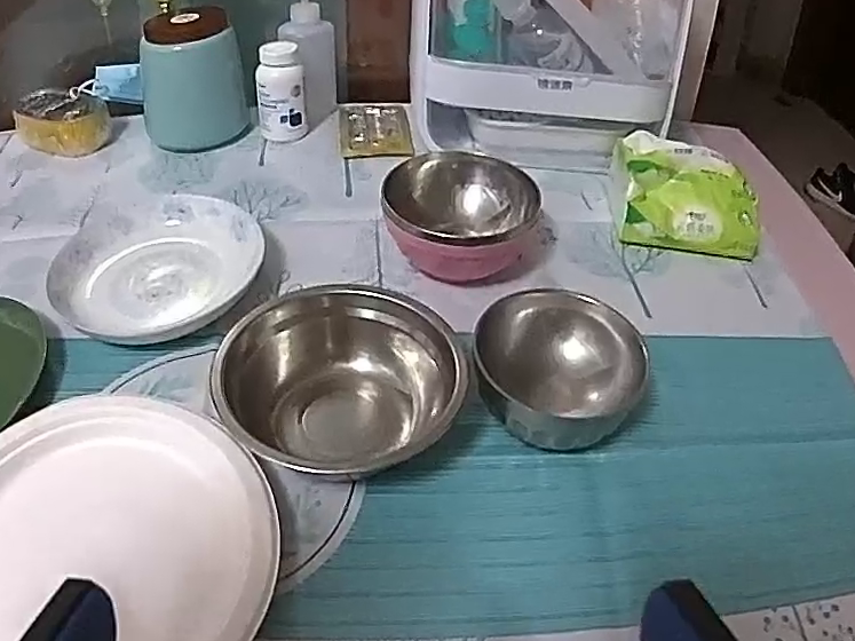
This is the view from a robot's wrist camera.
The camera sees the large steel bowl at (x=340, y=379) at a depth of 0.465 m.
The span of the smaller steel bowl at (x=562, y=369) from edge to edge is 0.107 m.
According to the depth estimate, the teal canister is 0.641 m from the camera.
